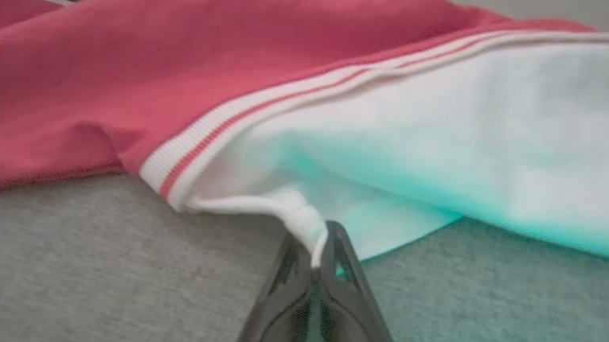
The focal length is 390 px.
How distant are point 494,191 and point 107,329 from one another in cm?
10.1

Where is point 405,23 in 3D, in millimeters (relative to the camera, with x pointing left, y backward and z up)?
(-34, -138, 50)

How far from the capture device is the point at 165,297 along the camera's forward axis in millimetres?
96

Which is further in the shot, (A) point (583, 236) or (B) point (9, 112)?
(B) point (9, 112)

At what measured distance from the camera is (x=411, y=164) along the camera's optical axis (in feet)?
0.326

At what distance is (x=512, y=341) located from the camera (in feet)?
0.275

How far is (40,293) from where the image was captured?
0.099 m

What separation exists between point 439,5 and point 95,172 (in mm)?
126

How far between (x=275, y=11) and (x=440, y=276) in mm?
99

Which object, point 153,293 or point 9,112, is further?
point 9,112

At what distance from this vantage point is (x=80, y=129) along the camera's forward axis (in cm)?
12.2

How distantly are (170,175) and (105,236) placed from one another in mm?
27

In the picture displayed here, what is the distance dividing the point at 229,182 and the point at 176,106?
0.033 meters

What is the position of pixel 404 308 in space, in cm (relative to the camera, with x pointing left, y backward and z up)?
(-2.4, -9.0, -3.3)

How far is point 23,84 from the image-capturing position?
130mm

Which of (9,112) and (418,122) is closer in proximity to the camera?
(418,122)

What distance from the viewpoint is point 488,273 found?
0.095 meters

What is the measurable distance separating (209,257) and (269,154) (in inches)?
1.23

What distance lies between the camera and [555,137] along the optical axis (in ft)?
0.351

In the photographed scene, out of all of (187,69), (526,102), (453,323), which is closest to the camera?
(453,323)

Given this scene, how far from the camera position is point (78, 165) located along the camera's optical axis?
0.121 metres

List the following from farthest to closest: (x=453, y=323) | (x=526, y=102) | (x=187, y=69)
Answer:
(x=187, y=69) → (x=526, y=102) → (x=453, y=323)

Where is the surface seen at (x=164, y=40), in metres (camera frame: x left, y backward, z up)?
(0.047, -0.136, 0.043)
